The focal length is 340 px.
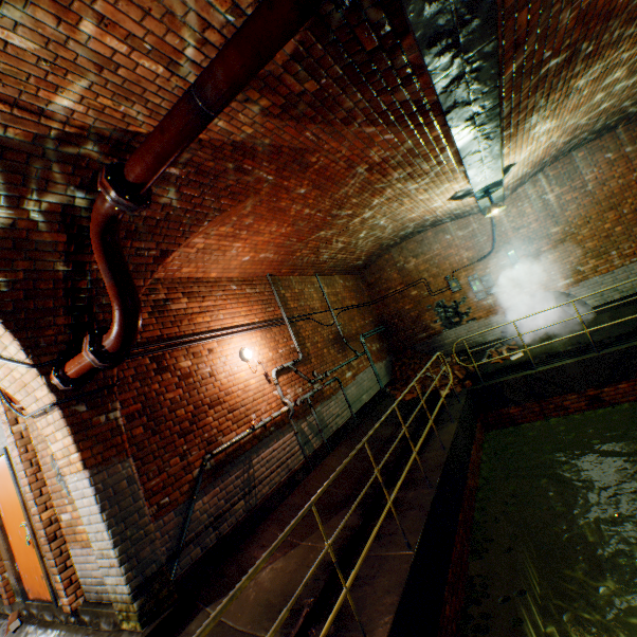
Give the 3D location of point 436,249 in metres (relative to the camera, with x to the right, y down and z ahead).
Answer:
(3.84, -2.26, 11.17)

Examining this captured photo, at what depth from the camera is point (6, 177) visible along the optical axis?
2.56m

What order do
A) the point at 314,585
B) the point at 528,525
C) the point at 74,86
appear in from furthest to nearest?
the point at 528,525 → the point at 314,585 → the point at 74,86

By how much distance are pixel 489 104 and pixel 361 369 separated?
699 cm

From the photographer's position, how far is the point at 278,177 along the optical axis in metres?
4.48

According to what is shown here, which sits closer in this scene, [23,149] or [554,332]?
[23,149]

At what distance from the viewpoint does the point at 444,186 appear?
22.6 feet

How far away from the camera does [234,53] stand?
194 centimetres

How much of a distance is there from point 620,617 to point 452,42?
10.6m

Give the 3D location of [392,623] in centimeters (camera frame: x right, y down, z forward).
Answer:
(65, 270, 295)

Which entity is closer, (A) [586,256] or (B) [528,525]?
(B) [528,525]

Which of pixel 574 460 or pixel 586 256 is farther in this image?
pixel 586 256

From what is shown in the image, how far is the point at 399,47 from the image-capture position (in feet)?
9.07

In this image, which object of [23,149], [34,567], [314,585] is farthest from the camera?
[34,567]

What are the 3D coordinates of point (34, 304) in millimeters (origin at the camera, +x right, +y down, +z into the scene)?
(-2661, -132, 3132)

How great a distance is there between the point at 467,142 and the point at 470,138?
90 mm

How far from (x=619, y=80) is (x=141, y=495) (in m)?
9.67

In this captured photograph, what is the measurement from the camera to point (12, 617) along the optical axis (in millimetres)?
4993

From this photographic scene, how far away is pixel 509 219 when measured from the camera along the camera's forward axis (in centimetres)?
1012

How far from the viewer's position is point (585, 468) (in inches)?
316

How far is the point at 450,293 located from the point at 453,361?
2.21m

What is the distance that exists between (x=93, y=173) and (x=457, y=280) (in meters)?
10.2

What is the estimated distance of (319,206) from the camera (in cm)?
594
